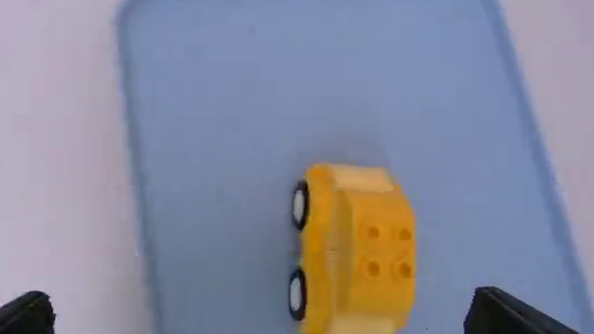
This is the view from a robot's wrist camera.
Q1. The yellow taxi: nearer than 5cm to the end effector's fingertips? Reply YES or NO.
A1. NO

